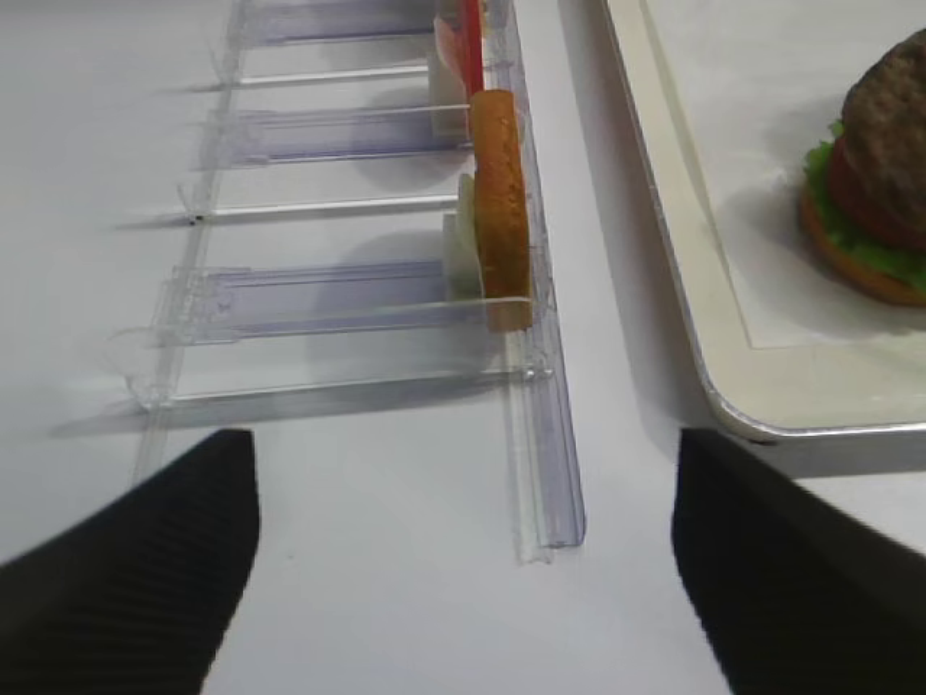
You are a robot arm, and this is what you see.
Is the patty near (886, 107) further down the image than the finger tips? No
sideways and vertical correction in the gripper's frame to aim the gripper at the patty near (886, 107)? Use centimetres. 19.7 cm right / 3.8 cm up
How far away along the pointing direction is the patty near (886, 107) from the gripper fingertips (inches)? Roughly 9.4 in
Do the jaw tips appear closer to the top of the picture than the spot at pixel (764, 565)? Yes
